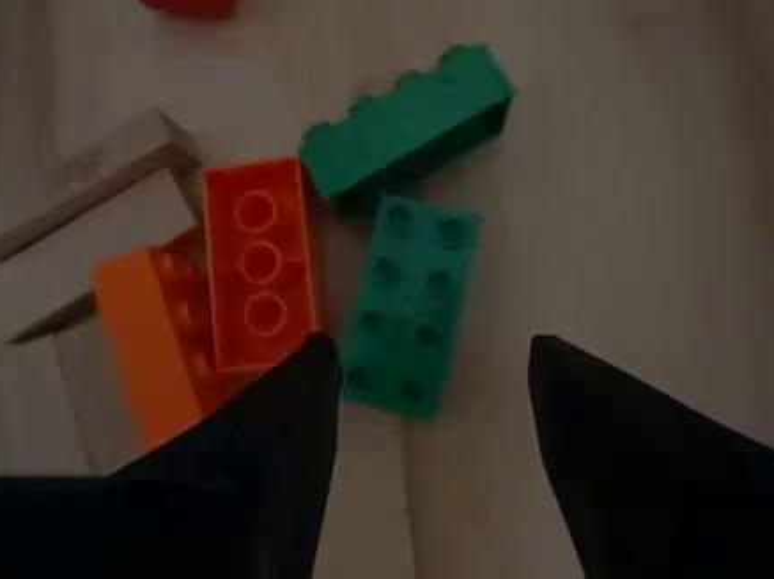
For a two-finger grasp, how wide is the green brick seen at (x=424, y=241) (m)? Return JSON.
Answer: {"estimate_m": 0.029}
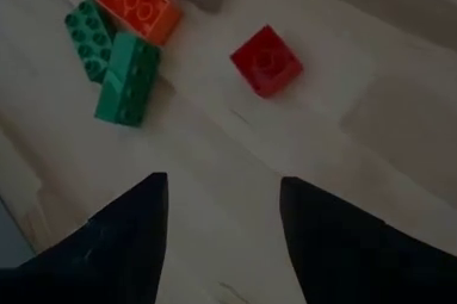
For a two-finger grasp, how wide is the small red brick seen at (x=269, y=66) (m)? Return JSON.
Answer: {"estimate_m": 0.031}
